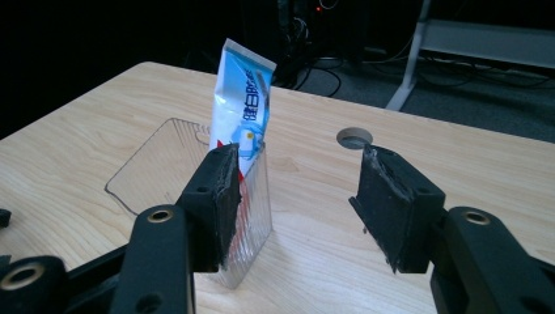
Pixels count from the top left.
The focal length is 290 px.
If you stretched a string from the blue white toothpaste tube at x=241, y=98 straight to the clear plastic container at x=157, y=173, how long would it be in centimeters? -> roughly 12.4 cm
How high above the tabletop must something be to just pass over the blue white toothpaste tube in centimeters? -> roughly 18.3 cm
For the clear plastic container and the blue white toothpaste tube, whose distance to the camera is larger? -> the clear plastic container
